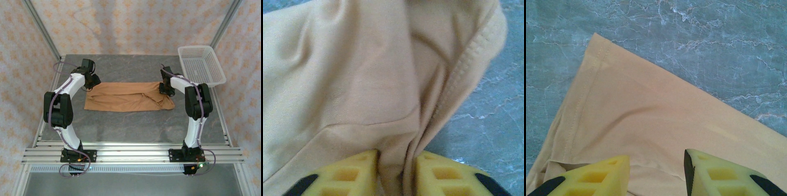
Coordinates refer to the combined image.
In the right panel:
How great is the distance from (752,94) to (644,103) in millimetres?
144

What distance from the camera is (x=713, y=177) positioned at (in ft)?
0.21

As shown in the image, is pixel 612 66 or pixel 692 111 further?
pixel 692 111

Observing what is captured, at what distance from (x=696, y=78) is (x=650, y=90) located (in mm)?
57

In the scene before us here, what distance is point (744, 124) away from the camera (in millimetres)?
209

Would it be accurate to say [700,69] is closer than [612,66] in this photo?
No

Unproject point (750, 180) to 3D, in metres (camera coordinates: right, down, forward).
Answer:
(0.034, 0.029, 0.055)

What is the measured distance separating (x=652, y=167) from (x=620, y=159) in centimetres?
11.4

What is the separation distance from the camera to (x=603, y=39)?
159 millimetres

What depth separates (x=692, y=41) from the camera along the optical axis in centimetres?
18.2

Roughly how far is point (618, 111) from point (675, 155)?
3.27 inches

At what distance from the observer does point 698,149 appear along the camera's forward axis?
195mm

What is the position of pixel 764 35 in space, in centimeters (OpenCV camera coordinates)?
(14.2, -8.2, 20.6)

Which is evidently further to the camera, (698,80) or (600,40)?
(698,80)

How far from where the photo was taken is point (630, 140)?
0.17 m

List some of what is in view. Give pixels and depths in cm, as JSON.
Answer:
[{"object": "flat cloth", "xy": [648, 122], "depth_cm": 17.8}]

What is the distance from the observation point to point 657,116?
18.0 cm

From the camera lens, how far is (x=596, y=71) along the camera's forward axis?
160 millimetres
